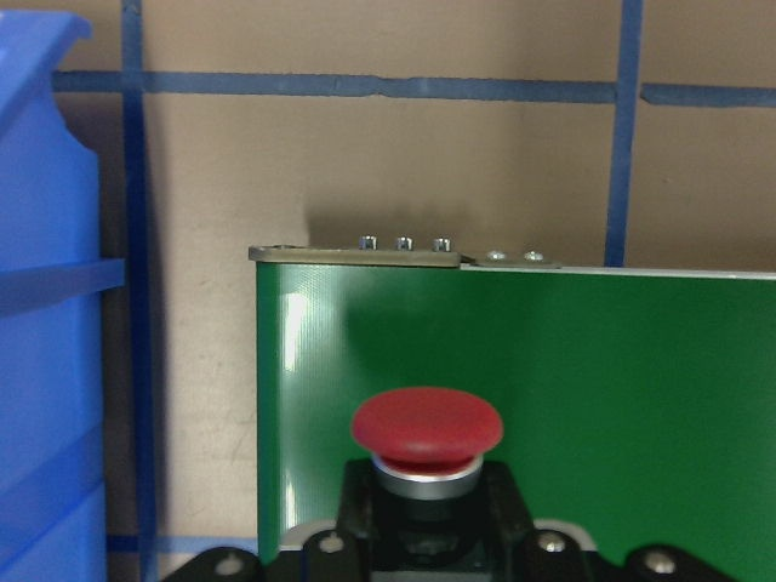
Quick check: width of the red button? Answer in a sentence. My estimate is 4.1 cm.
